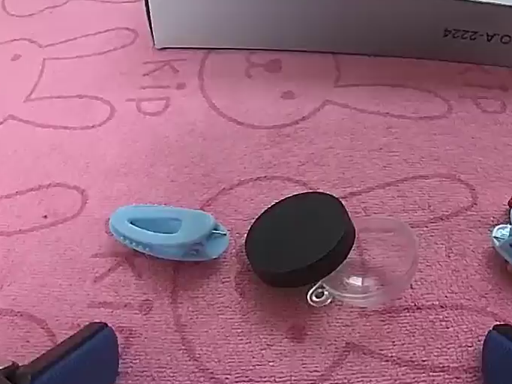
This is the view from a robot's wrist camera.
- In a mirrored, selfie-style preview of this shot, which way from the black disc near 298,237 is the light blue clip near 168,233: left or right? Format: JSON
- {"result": "right"}
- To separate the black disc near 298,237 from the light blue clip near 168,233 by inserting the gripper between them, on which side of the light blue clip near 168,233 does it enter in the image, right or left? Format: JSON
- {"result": "right"}
